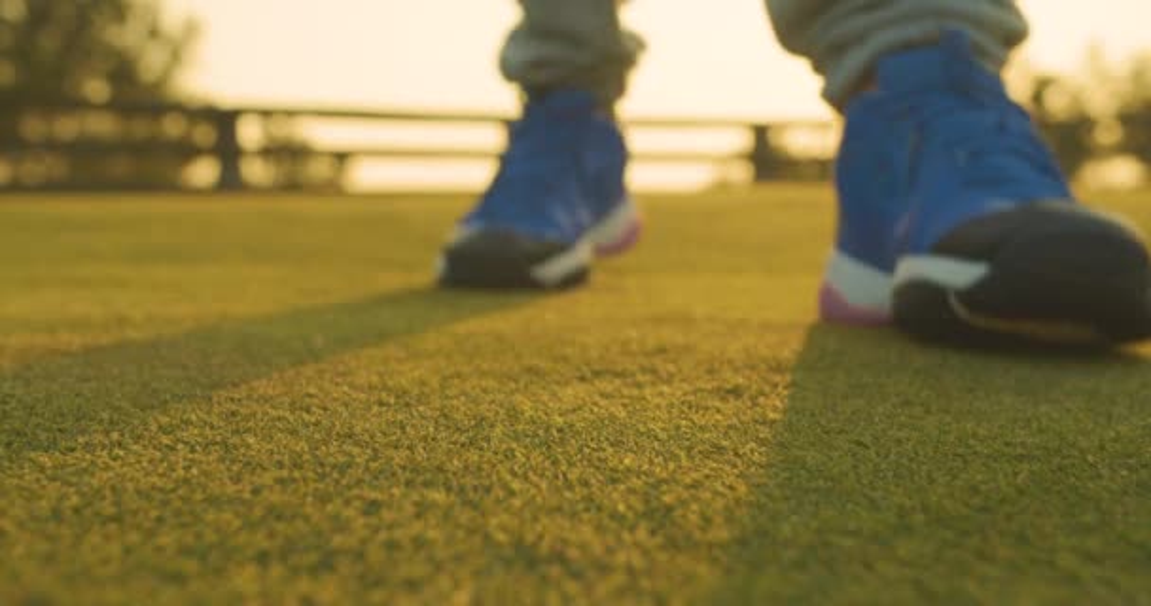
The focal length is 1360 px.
- What depth would a depth sensor at the camera report for the shoe sole located at x=534, y=256? Answer in centimeters.
- The distance from the camera to the shoe sole located at x=534, y=256 is 97.5 cm.
- What depth would a depth sensor at the camera report for the hem of pant leg located at x=894, y=42? Answer in centimeters.
- The distance from the camera to the hem of pant leg located at x=894, y=42 is 78.1 cm.
- What depth would a depth sensor at the camera report for the point at x=858, y=275? Answer in centimeters.
- The distance from the camera to the point at x=858, y=275 is 81.9 cm.
- What depth would a depth sensor at the camera report for the blue sneaker located at x=548, y=201? Answer in centimeters.
- The distance from the camera to the blue sneaker located at x=548, y=201 is 101.5 cm.
- What depth would a depth sensor at the camera report for the point at x=1032, y=224? Answer in centimeters.
- The distance from the camera to the point at x=1032, y=224 is 68.1 cm.
